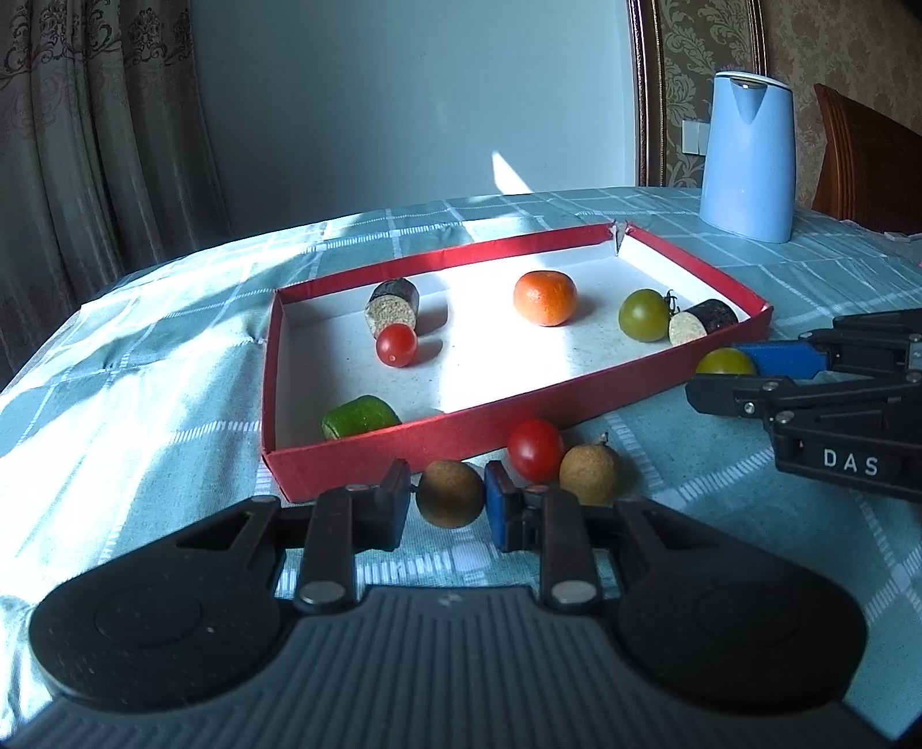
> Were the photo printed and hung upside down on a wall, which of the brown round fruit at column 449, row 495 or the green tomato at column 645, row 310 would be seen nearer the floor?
the green tomato
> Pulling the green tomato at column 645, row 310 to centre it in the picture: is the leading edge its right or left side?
left
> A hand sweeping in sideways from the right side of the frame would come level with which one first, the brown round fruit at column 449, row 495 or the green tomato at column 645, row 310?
the green tomato
